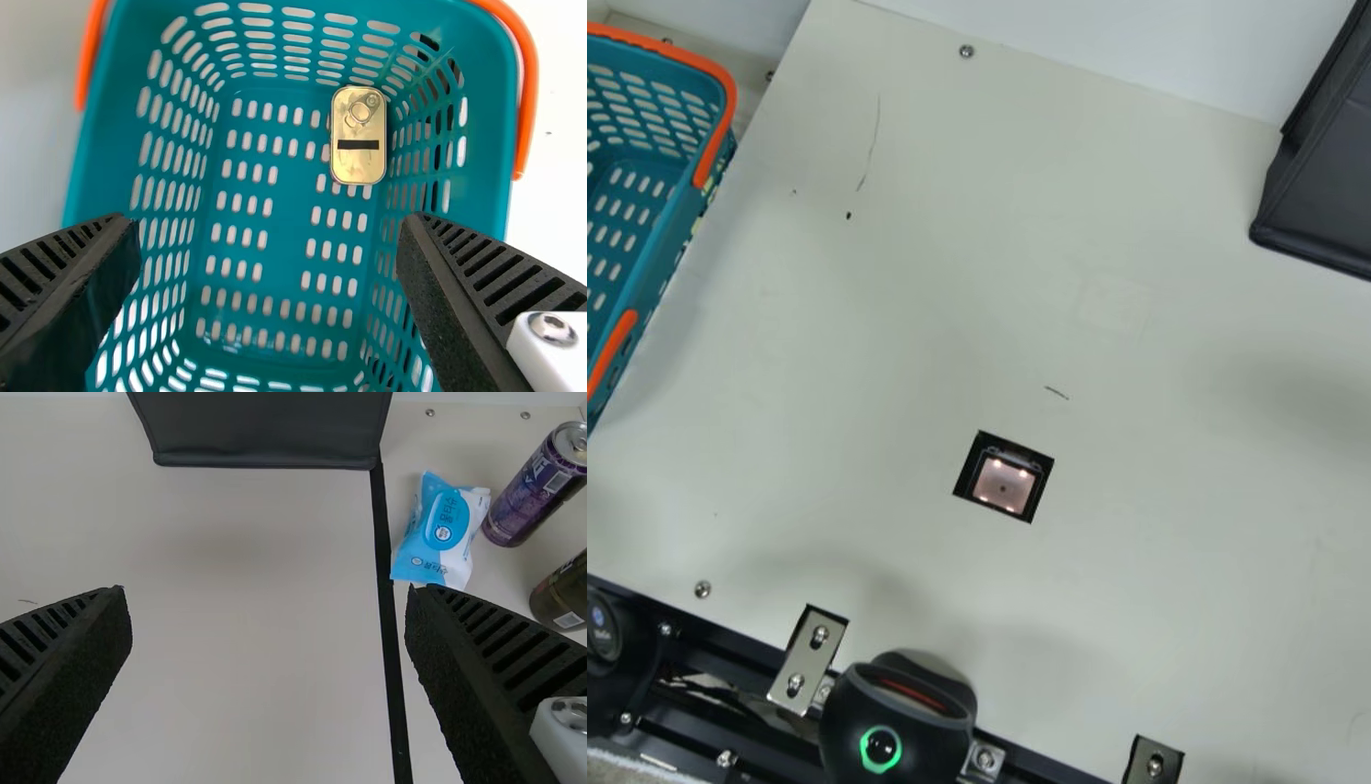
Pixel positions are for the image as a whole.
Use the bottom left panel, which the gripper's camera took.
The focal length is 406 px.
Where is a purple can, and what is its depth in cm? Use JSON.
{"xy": [542, 486], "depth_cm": 39.8}
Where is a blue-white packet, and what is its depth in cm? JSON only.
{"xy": [445, 530], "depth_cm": 44.2}
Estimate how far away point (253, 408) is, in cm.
45.9
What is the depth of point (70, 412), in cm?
58.0
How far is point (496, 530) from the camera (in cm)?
48.0
